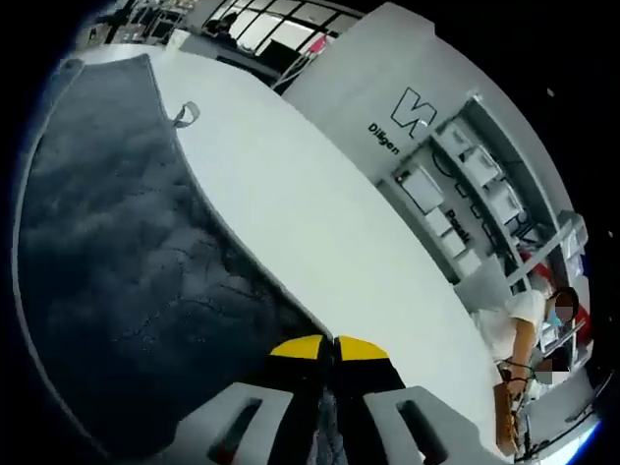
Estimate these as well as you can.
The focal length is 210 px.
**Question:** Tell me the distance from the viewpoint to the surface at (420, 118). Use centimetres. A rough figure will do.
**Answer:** 180

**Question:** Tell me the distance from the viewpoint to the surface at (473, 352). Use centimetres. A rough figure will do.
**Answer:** 36

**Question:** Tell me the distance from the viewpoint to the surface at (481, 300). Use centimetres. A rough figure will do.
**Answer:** 83

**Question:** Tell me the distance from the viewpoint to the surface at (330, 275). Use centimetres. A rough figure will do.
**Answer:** 20

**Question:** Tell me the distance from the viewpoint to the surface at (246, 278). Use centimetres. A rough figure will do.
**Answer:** 12

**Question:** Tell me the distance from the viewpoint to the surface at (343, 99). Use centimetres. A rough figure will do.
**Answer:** 206

